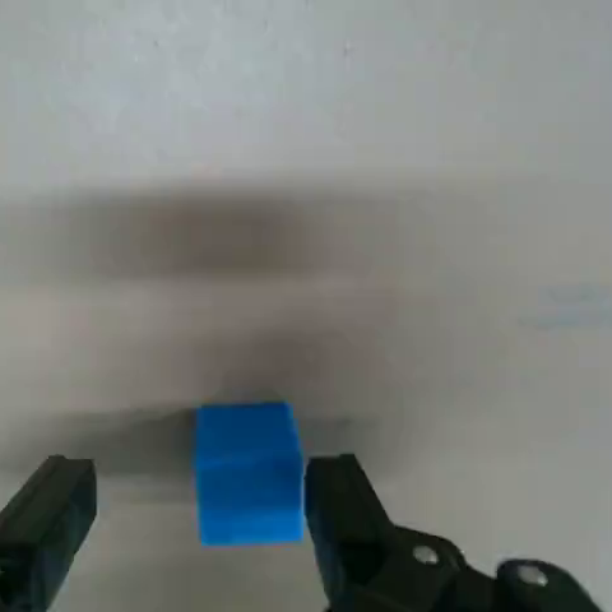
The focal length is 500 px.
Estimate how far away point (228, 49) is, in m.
0.149
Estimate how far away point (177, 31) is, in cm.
14.7
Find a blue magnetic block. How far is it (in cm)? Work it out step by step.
Pixel: (249, 472)
Edges: (246, 404), (252, 543)
Size in pixels = sqrt((252 - 246)^2 + (543 - 404)^2) = 139 px
Actual size: about 4.7 cm
Depth = focal length * actual size / size in pixels = 500 * 4.7 / 139 = 16.9 cm
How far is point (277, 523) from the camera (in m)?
0.160
